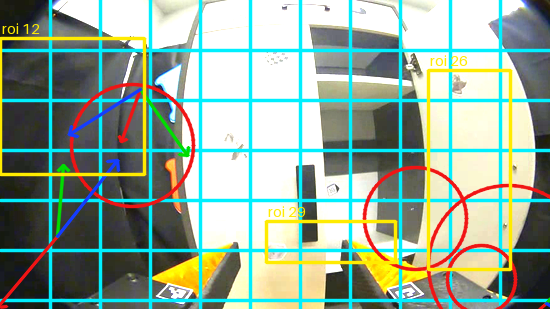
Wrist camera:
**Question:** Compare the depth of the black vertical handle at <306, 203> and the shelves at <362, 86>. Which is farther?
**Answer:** the shelves

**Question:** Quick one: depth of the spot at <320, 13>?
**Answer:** approximately 35 cm

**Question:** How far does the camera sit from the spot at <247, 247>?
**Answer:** approximately 34 cm

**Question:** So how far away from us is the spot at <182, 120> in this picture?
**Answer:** approximately 34 cm

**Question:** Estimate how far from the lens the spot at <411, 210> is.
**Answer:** approximately 40 cm

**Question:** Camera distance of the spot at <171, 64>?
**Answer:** approximately 83 cm

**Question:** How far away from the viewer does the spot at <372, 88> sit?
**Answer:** approximately 39 cm

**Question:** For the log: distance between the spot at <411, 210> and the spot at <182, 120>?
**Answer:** approximately 56 cm

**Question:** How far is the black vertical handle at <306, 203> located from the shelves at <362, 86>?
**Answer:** approximately 30 cm

